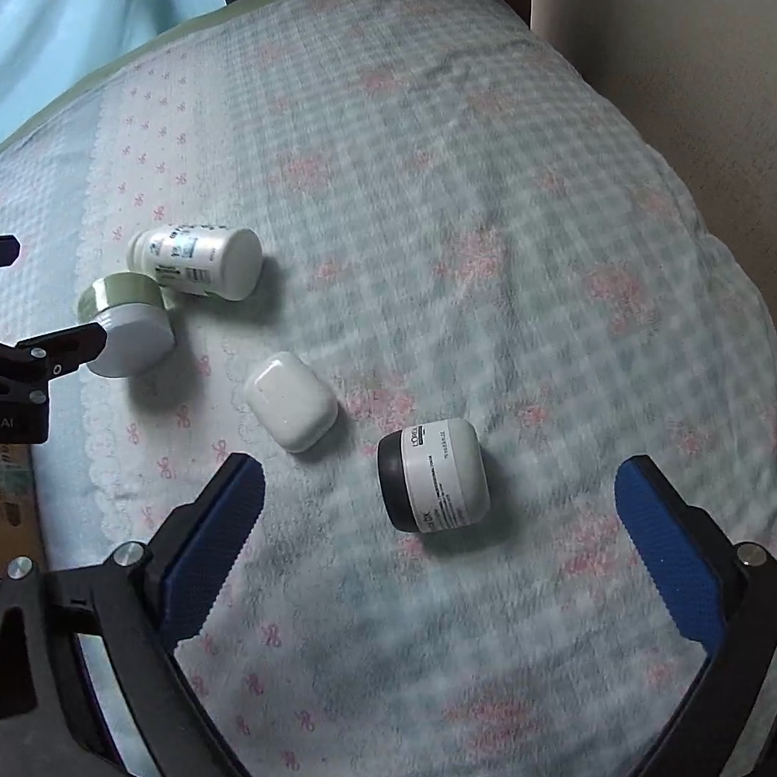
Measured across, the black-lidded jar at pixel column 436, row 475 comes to 0.05 metres.
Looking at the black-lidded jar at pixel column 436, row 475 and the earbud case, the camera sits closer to the black-lidded jar.
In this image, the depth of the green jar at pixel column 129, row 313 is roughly 0.23 metres.
